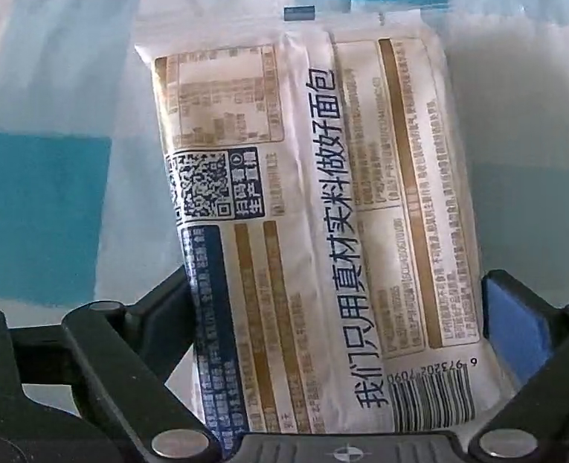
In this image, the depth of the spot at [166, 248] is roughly 168mm.
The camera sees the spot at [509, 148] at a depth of 168mm.
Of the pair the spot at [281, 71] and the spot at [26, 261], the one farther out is the spot at [26, 261].
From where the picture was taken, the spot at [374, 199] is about 142mm away.
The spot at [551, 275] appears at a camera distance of 162mm.
